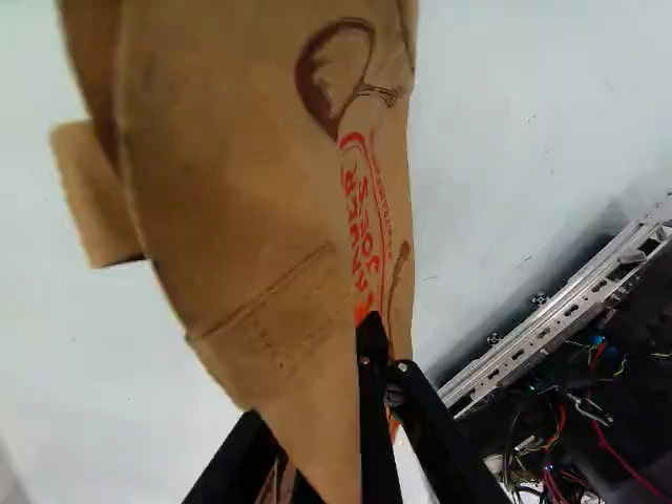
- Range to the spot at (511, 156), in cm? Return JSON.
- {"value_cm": 35.8}
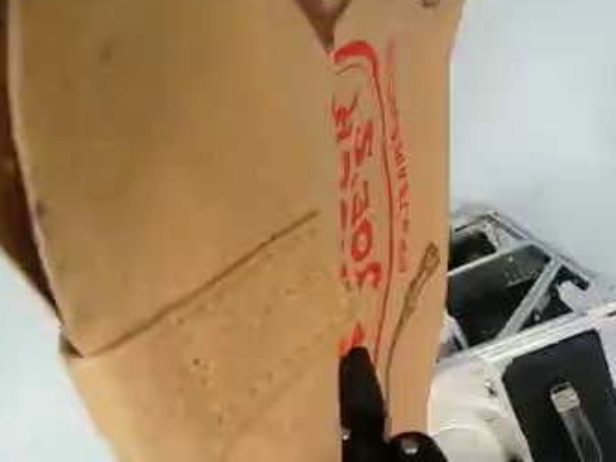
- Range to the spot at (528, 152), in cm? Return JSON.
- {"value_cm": 102.7}
